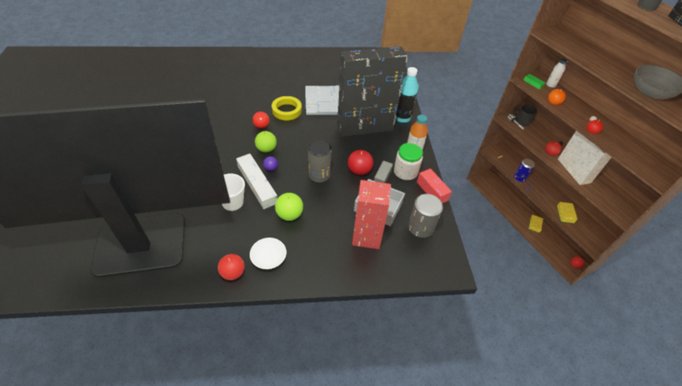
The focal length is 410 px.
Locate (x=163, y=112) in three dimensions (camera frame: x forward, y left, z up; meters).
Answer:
(0.779, 0.339, 0.153)

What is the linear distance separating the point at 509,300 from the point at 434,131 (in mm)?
1269

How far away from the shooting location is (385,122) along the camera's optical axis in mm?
1385

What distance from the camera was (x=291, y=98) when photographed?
1.47 metres

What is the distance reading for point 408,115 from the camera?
4.708ft

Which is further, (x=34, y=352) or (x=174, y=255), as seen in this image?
(x=34, y=352)

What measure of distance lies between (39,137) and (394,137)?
987mm

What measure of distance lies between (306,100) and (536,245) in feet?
5.16

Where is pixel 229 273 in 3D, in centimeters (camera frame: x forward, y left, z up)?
(99.0, 27.0, -19.4)

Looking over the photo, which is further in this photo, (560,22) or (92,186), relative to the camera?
(560,22)

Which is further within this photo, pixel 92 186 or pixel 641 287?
pixel 641 287

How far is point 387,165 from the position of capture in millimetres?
1264

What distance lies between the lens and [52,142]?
30.85 inches

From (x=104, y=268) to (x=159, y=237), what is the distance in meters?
0.15

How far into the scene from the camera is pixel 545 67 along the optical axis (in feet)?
6.67

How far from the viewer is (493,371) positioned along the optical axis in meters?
1.82

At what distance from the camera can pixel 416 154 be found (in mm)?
1217
